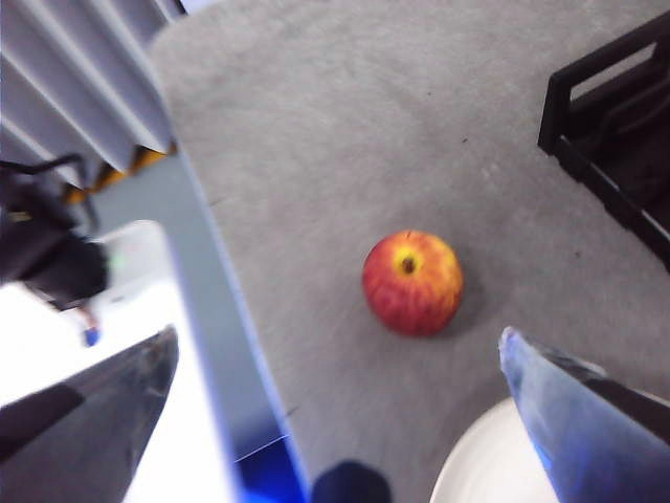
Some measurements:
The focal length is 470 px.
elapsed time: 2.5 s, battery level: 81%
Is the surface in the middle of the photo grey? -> Yes, it's grey.
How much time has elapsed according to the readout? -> 2.5 s
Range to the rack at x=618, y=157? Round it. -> 38cm.
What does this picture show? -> It shows an apple on a grey surface between a gripper's two fingers, with part of a white dish and a black rack nearby.
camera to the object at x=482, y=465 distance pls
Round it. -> 30cm.
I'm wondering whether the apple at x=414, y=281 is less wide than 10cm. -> Yes.
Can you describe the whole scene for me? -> A red and yellow apple sits on a grey surface, with part of a round white dish below it and a black rack or crate at the upper right. Two gripper fingers reach in from the lower corners. On the left, past the edge of the surface, there is a white surface with a dark object on it and some pale folded material behind.
